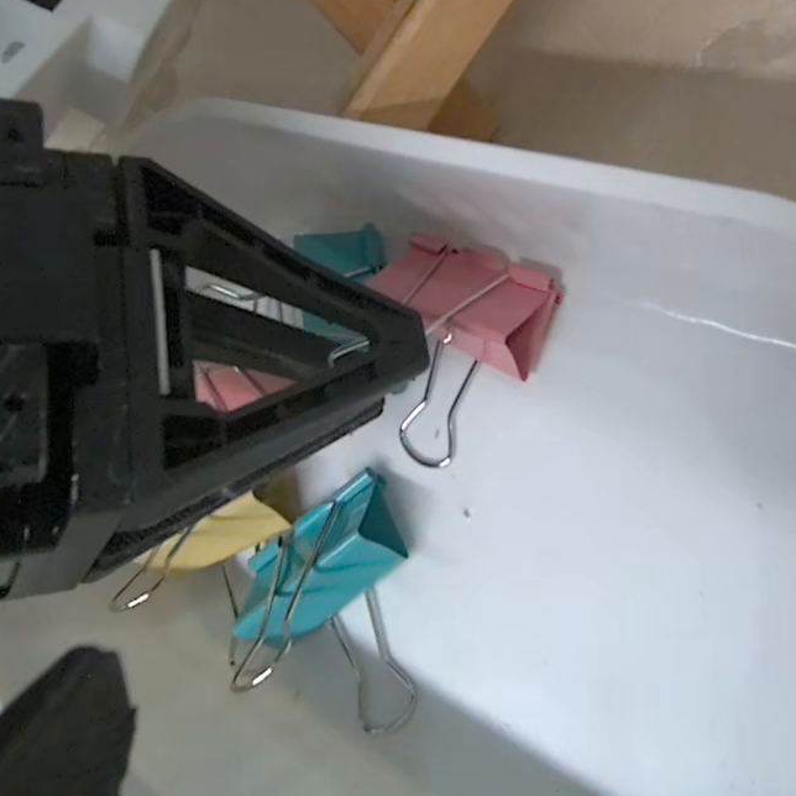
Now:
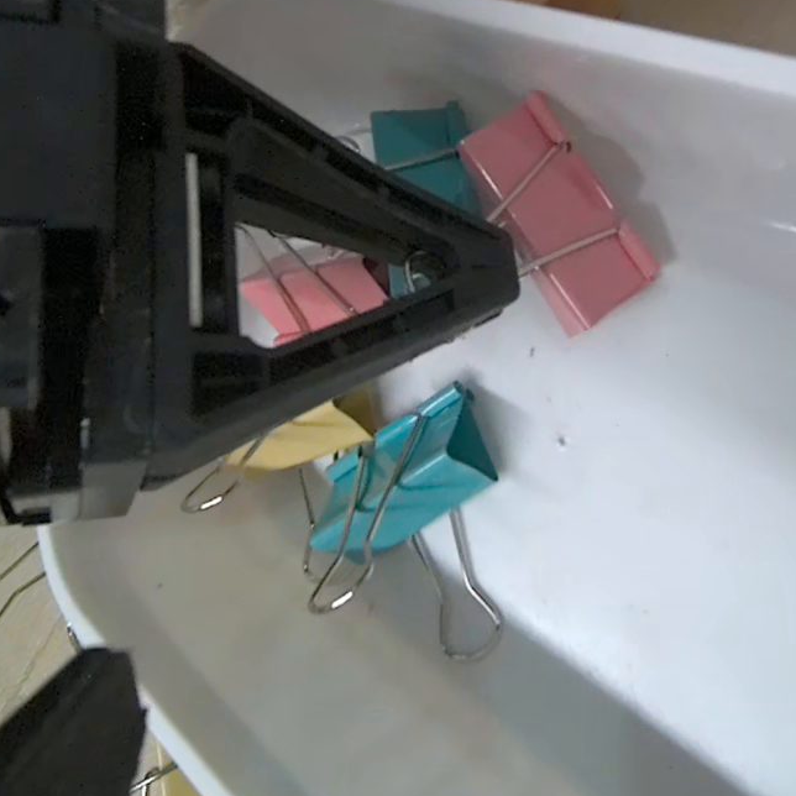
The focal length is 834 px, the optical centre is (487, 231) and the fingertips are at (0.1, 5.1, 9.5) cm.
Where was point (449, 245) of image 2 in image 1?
[369, 323]
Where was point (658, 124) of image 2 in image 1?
[531, 226]
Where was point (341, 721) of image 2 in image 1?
out of view
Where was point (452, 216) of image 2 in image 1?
[371, 299]
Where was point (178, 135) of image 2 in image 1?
[142, 237]
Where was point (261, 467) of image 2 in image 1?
[184, 567]
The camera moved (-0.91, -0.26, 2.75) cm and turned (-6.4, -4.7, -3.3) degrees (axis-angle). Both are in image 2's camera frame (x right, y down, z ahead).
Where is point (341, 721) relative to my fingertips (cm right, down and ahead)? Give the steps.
Same point in image 1: out of view, so can't triangulate
Estimated depth ≈ 19.8 cm
Right of the camera ≈ -3.5 cm
Down from the camera ≈ 10.9 cm
Offset = (right, down, depth) - fingertips = (-3.5, 10.9, 19.8) - (0.1, 5.1, 9.5) = (-3.6, 5.8, 10.3) cm
Between the fingers? no
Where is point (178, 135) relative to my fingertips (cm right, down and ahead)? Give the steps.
Same point in image 1: (142, 237)
Lens distortion: small, but non-square pixels can throw off triangulation
Estimated depth ≈ 12.7 cm
Right of the camera = (x - centre x) * depth / focal length = (178 - 487) * 12.7 / 834 = -4.7 cm
Down from the camera = (y - centre y) * depth / focal length = (135 - 231) * 12.7 / 834 = -1.5 cm
Offset = (right, down, depth) - fingertips = (-4.7, -1.5, 12.7) - (0.1, 5.1, 9.5) = (-4.8, -6.6, 3.2) cm
Between the fingers? no
